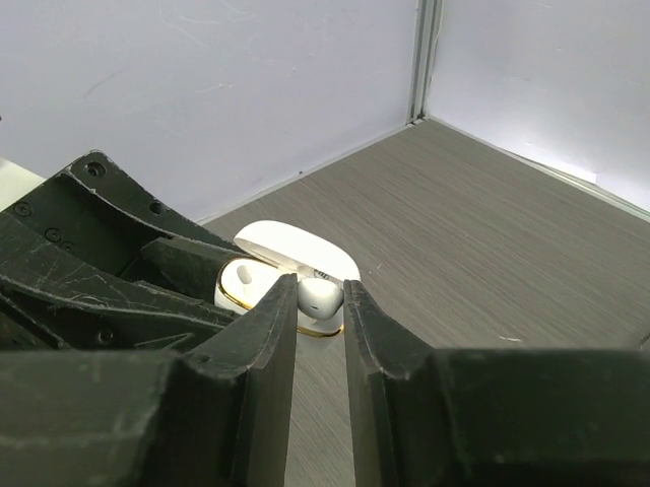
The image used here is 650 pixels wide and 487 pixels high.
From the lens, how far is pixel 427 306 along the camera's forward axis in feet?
1.628

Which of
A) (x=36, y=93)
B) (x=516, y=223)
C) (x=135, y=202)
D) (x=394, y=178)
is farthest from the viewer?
(x=394, y=178)

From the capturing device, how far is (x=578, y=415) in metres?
0.030

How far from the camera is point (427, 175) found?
69.6 centimetres

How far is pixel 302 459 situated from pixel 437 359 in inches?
15.39

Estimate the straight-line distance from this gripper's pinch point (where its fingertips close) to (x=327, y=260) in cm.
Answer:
1.2

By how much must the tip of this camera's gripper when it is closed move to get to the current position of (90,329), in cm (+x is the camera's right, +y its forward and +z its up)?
(-9.1, 0.8, -1.7)

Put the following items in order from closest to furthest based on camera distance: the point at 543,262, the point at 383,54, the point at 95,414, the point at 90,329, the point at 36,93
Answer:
1. the point at 95,414
2. the point at 90,329
3. the point at 36,93
4. the point at 543,262
5. the point at 383,54

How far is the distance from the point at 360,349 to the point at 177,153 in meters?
0.603

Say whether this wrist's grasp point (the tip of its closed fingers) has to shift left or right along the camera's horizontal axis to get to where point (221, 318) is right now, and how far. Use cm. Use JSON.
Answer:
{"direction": "left", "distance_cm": 3.7}

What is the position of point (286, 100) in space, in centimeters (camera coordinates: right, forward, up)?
(-6.8, 68.2, 24.4)

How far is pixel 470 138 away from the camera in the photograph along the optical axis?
0.779 meters

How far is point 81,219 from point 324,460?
31.6 centimetres

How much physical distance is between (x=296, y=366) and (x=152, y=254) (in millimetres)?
299

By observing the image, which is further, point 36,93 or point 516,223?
point 516,223

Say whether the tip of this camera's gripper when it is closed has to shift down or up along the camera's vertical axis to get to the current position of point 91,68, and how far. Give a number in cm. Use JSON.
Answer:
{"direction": "up", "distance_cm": 23.5}

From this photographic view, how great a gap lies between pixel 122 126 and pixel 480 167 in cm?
58.1

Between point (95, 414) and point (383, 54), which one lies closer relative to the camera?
point (95, 414)

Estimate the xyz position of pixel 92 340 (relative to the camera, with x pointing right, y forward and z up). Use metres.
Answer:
(-0.094, 0.158, -0.039)

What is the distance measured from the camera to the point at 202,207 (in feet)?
2.280

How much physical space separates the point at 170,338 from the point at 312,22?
620 millimetres

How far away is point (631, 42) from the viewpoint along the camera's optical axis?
54.9 centimetres

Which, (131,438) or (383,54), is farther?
(383,54)

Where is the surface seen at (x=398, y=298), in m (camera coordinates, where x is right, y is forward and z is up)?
(0.092, 0.507, -0.071)

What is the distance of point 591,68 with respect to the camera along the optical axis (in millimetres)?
602

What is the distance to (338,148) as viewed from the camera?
2.679 feet

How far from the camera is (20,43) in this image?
43.6 cm
